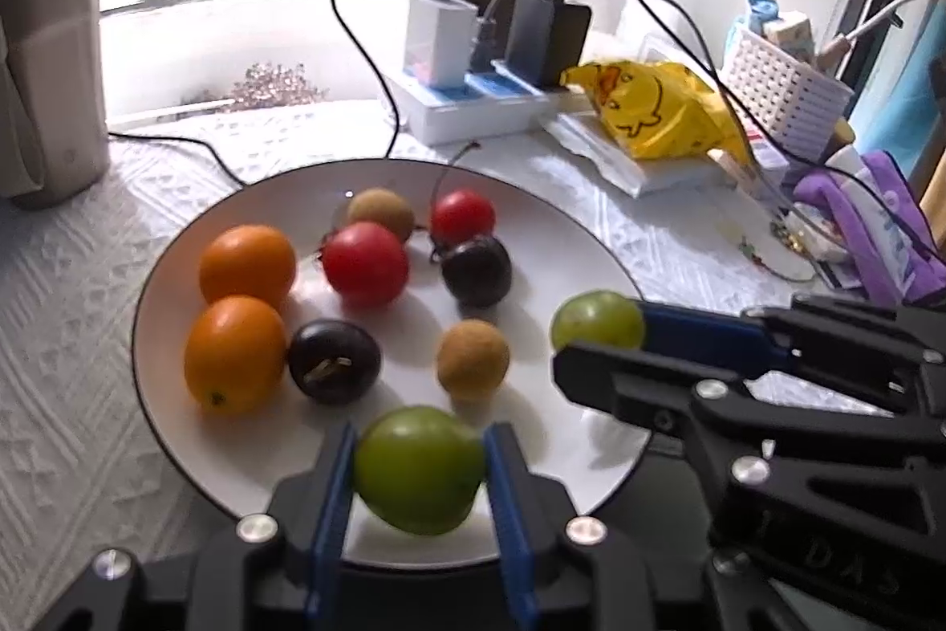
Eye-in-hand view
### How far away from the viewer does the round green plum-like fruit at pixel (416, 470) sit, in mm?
It's 100 mm away.

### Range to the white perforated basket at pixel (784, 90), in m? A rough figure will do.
It's roughly 0.28 m from the lens.

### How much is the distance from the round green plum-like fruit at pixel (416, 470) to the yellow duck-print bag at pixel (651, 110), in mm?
Somewhere around 266 mm.

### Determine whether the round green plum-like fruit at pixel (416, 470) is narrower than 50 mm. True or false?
true

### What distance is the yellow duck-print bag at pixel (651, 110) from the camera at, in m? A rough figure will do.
Around 0.26 m.

